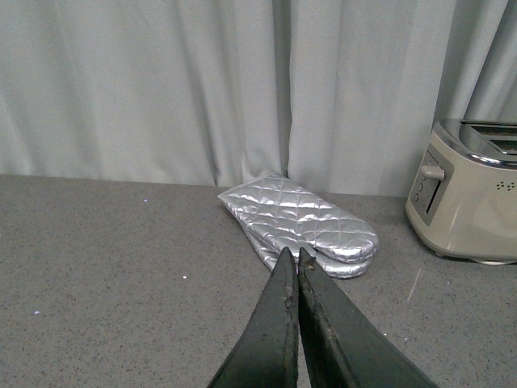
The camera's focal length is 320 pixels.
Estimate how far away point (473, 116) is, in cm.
57.9
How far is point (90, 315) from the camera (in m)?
0.404
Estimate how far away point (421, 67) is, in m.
0.524
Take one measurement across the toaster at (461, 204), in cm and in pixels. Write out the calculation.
Real size ~ 21.5 cm
Opposite edges: (461, 120), (461, 257)
Apparent size = 257 - 120 = 137 px
